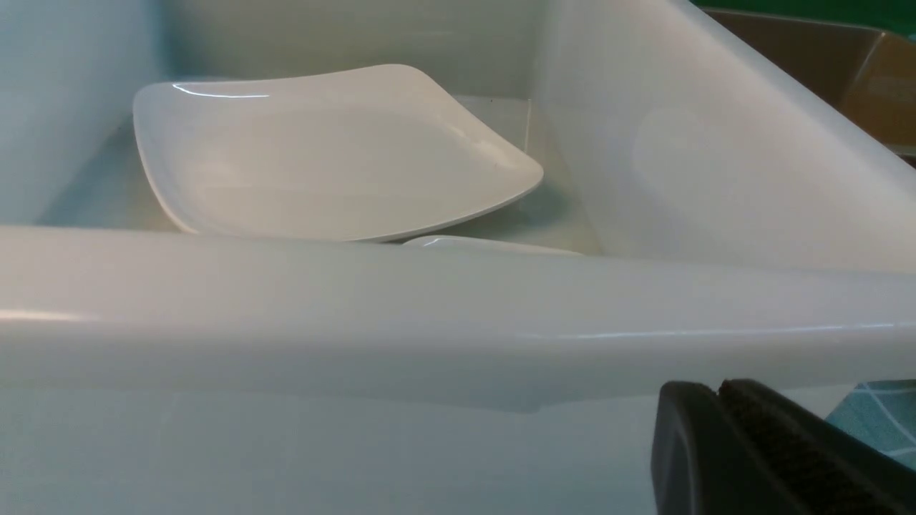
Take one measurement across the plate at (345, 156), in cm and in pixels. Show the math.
True size ≈ 24.8 cm
Edge pixels: (146, 172), (508, 142)
Size in pixels = √((508 − 146)² + (172 − 142)²) = 363 px
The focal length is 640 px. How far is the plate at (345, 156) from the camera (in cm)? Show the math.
Distance = focal length × true size / size in pixels = 640 × 24.8 / 363 = 43.7 cm
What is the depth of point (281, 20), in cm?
55.8
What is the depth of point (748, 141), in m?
0.26
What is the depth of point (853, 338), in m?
0.13
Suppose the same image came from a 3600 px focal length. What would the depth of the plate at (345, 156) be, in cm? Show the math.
Distance = focal length × true size / size in pixels = 3600 × 24.8 / 363 = 246.0 cm
